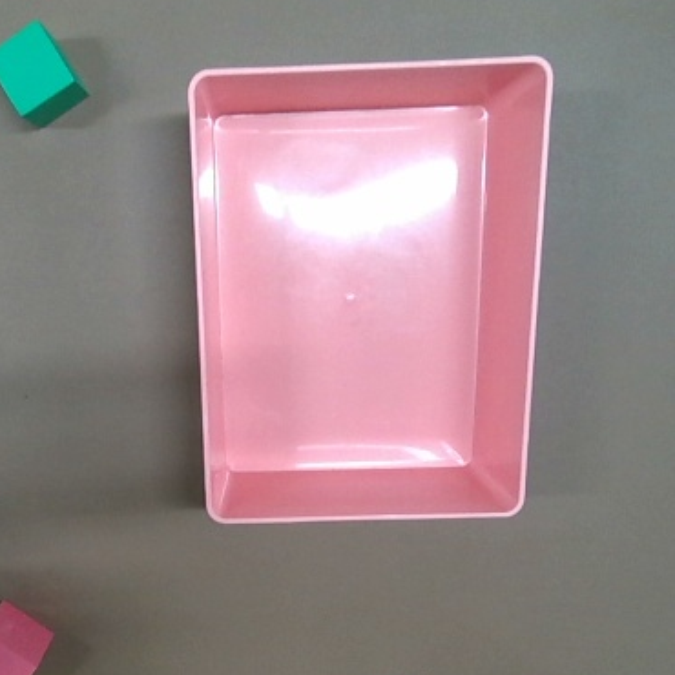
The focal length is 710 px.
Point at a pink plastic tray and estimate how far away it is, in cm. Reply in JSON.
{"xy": [369, 194], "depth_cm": 56.9}
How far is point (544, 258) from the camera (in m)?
0.580
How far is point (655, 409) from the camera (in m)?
0.608
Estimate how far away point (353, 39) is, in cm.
54.2
